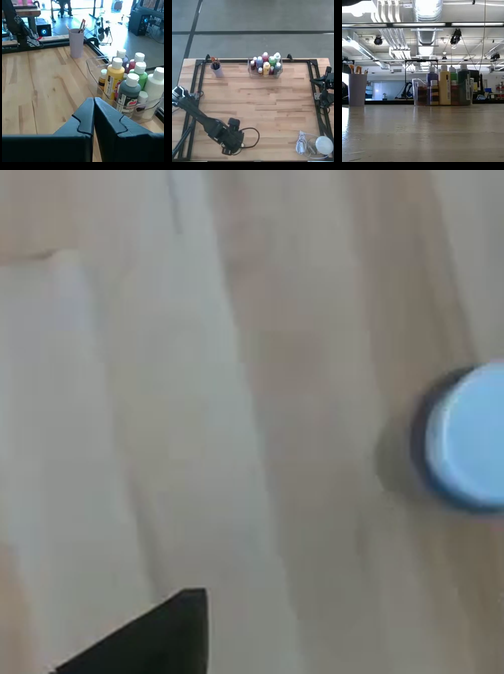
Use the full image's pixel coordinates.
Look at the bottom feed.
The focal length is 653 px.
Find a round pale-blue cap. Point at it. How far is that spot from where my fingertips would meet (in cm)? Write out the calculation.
Where the fingertips would meet: at (363, 619), depth ≈ 11.0 cm
Round pale-blue cap: at (503, 436), depth ≈ 12.3 cm
Forward = object depth - fingertip depth = 12.3 - 11.0 = 1.3 cm
Right of the fingertips ≈ 2.8 cm
Down from the fingertips ≈ -3.2 cm
Straight-line distance = √(forward² + right² + down²) = √(1.3² + 2.8² + (-3.2)²) = 4.4 cm
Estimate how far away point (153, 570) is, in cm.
22.2
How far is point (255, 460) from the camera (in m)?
0.221
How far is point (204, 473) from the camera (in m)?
0.221
